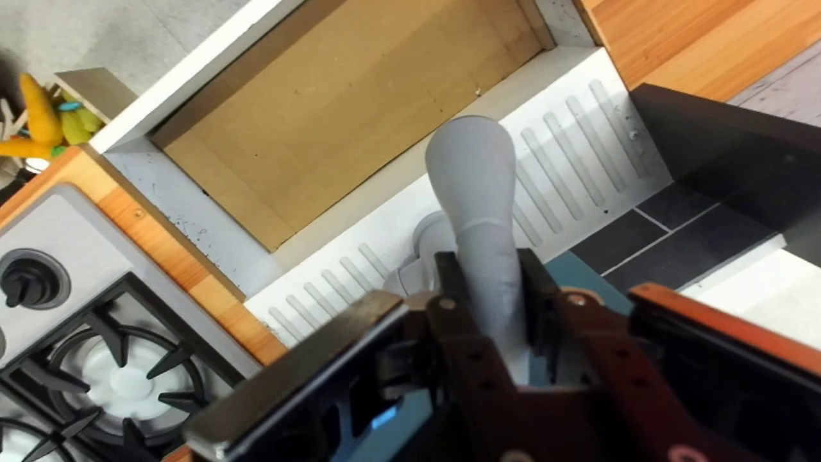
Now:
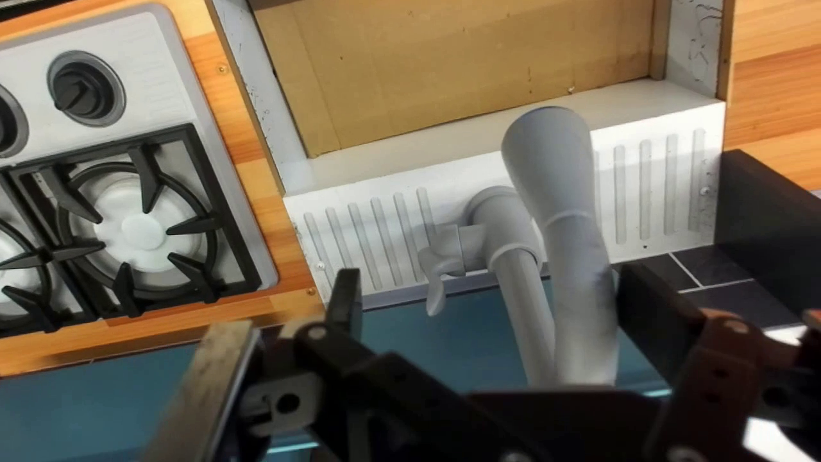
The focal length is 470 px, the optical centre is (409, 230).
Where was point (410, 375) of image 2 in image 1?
on the gripper
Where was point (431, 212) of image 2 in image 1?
[381, 261]
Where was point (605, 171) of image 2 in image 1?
[525, 157]
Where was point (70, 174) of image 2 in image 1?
[49, 357]
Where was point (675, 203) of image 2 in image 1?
[611, 158]
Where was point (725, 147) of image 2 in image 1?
[629, 87]
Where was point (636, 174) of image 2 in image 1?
[556, 148]
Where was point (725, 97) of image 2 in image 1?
[601, 42]
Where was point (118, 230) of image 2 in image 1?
[110, 390]
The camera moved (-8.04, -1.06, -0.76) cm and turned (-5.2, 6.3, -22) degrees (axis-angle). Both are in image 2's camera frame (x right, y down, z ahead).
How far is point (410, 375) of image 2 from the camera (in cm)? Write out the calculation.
Same point in image 1: it moves with the camera, so can't triangulate
Estimated depth ≈ 9.1 cm
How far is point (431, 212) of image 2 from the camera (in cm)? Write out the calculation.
Same point in image 1: (381, 261)
Lens distortion: small
Corrected for the turn = (381, 261) rotated by (5.2, -6.3, 22) degrees = (328, 197)
Shift in x = 328 - 431 = -103 px
Pixels from centre = 328 - 409 = -81 px
Depth = (focal length · move right - pixels from centre · move ahead) / shift = (470 · (-8.04) - (-81) · (-0.76)) / (-103) = (-3778.8 - 61.56) / (-103) = -3840.36 / (-103) = 37.3 cm
